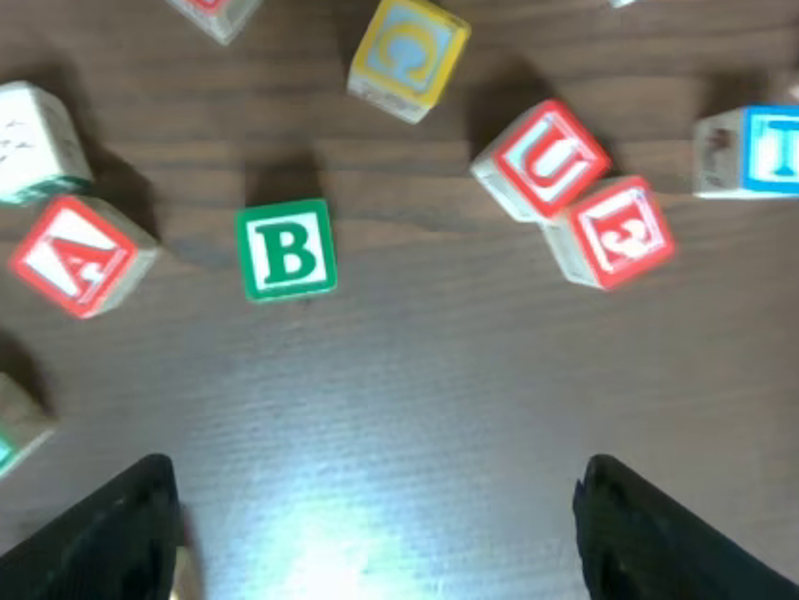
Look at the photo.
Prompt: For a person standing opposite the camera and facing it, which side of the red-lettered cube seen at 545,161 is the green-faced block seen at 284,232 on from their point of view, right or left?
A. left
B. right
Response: B. right

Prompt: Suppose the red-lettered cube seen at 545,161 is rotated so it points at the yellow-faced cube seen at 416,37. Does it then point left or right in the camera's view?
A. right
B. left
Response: B. left

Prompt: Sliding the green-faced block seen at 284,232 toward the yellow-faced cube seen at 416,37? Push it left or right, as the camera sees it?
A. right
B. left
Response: A. right

